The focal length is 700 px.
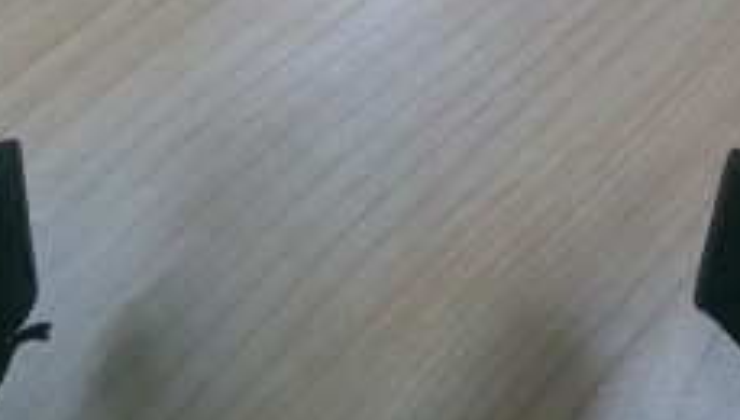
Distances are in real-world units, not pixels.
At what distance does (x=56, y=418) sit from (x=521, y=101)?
0.097m

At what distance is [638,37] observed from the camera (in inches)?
5.57

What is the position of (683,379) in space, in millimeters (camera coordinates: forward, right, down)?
(118, 49, 26)

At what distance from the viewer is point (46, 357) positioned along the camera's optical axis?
0.109 metres

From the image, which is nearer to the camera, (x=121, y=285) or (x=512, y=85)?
(x=121, y=285)

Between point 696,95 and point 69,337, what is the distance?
0.397ft

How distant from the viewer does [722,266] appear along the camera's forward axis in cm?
9.2

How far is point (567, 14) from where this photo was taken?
0.467ft

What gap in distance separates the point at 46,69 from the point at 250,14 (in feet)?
0.133

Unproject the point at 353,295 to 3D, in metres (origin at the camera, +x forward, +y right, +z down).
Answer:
(0.118, -0.003, 0.014)

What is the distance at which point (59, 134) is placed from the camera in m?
0.122

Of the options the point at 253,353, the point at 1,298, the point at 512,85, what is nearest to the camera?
the point at 1,298

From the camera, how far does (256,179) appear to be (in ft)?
0.404

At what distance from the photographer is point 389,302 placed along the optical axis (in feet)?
0.386

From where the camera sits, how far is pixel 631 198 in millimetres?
129

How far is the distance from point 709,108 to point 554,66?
0.029 m

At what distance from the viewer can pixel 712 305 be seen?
0.095 m

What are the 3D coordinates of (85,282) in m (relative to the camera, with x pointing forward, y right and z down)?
(0.114, -0.047, 0.012)

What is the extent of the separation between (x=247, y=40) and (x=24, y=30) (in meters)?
0.044

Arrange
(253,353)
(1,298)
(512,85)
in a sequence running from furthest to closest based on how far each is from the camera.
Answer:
(512,85) → (253,353) → (1,298)

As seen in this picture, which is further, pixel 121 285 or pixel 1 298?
pixel 121 285

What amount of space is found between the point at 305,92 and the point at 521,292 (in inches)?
2.06

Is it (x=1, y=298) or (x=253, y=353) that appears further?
(x=253, y=353)
